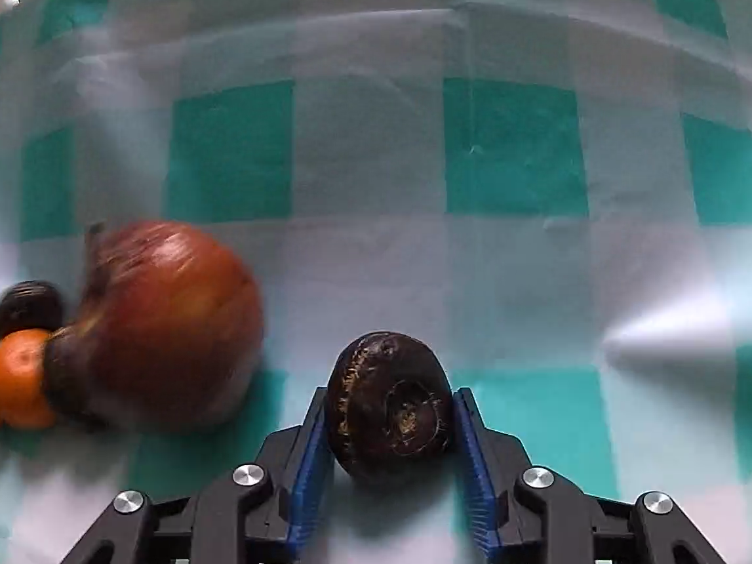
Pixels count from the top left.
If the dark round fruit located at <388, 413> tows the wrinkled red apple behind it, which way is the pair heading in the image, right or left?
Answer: right
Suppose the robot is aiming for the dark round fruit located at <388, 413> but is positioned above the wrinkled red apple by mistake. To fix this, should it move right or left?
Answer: right
